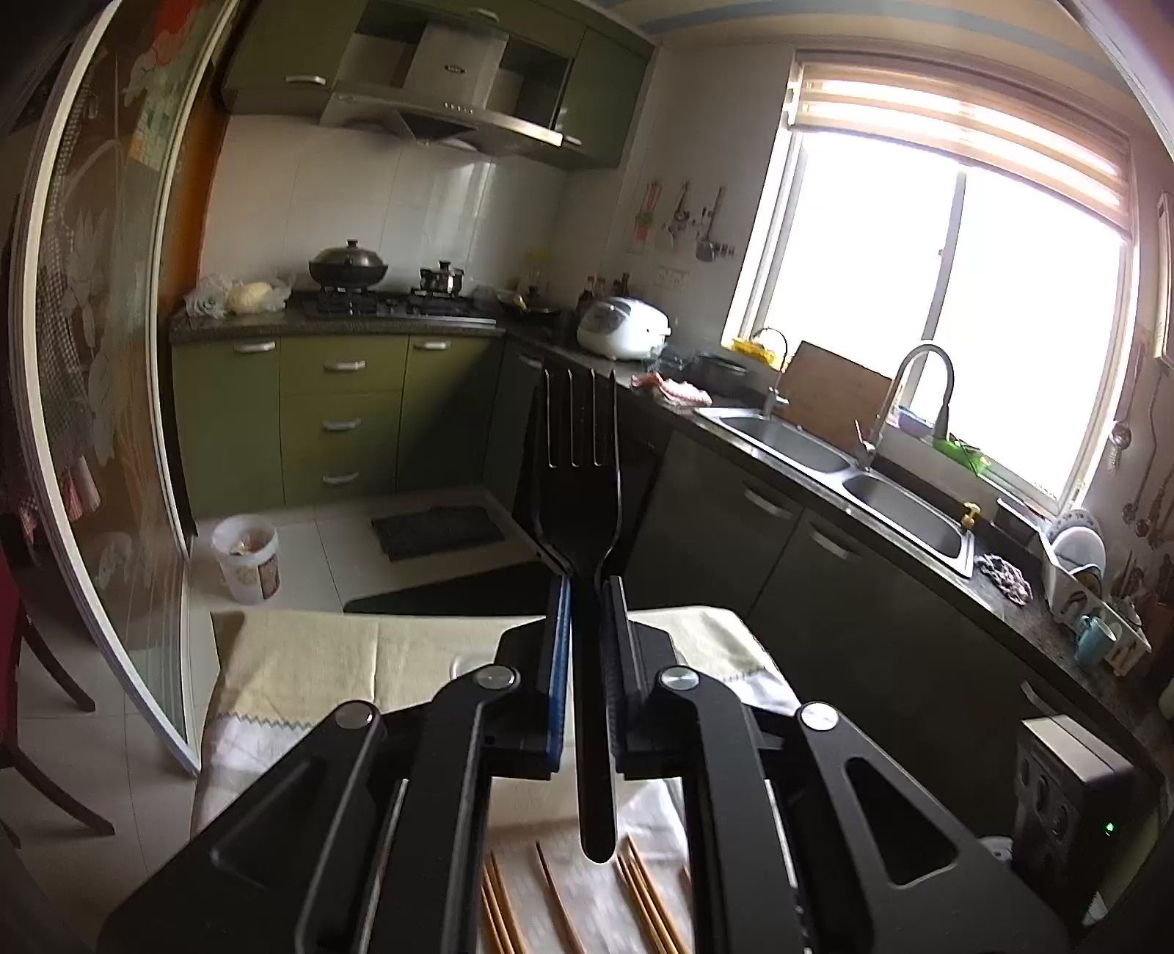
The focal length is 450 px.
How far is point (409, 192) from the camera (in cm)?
160.8
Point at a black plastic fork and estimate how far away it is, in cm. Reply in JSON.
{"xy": [577, 461], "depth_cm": 13.3}
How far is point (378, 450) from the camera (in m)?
1.608
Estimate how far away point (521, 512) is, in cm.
177.2
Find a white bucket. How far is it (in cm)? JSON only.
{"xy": [246, 538], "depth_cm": 118.3}
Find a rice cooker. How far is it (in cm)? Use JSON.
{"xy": [621, 329], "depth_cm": 147.0}
